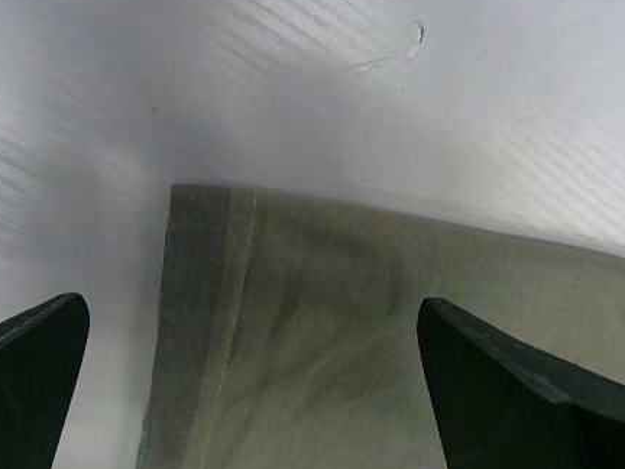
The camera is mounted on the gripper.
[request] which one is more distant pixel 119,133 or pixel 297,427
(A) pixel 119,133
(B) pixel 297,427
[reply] B
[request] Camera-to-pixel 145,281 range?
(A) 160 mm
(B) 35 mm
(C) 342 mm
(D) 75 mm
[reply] A
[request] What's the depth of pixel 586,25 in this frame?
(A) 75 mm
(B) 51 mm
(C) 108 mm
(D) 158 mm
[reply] D
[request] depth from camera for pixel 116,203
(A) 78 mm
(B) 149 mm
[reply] B
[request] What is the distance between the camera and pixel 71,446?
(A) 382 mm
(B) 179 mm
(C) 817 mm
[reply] B
